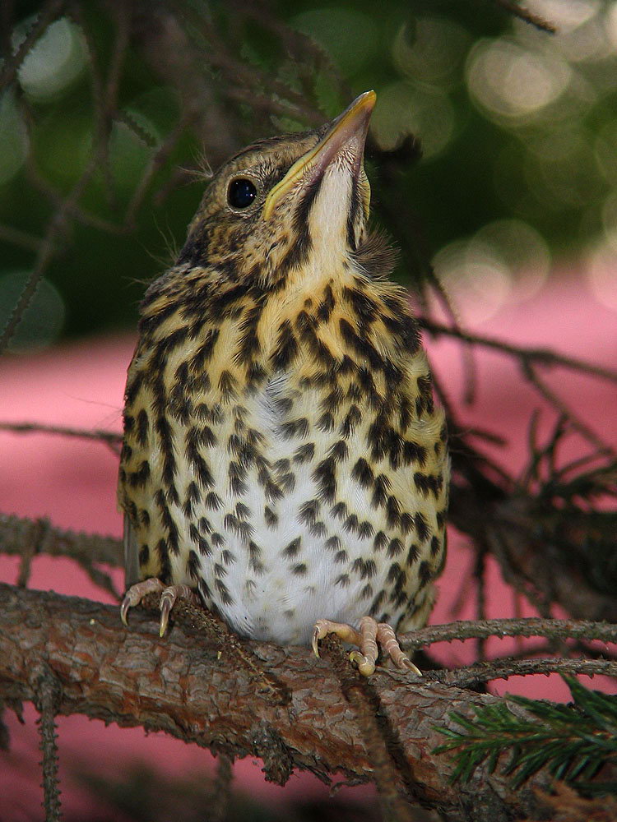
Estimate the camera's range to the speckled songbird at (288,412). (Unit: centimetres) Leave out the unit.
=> 31.7
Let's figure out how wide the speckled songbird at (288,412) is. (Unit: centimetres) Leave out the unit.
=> 7.1
